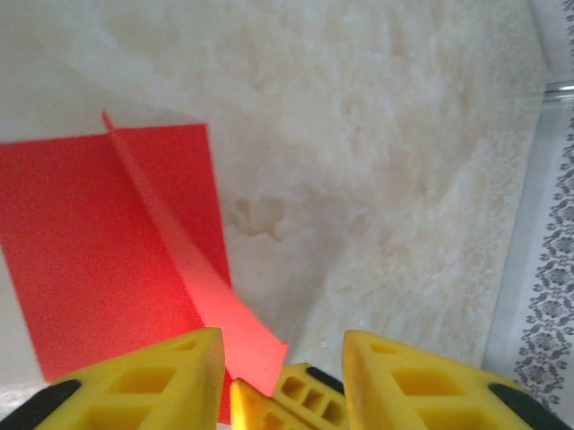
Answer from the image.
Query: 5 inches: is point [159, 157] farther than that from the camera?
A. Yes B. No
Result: A.
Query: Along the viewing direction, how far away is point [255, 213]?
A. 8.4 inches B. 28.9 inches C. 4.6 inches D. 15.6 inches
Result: A.
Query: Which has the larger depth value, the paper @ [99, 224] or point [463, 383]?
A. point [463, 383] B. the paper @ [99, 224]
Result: B.
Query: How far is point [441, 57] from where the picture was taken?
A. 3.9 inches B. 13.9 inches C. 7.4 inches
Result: B.
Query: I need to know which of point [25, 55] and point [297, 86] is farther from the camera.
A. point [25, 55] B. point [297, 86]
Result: B.
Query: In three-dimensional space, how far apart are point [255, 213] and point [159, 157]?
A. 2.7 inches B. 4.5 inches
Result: A.
